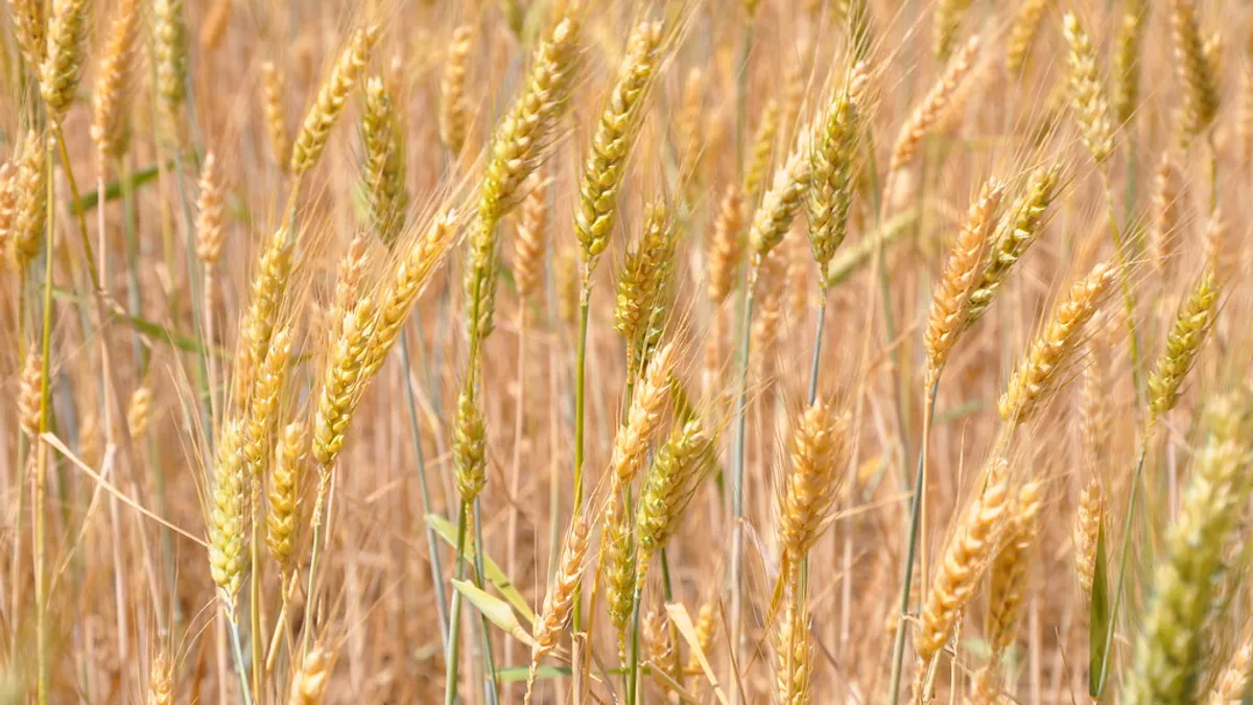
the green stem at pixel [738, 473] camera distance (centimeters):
73.7
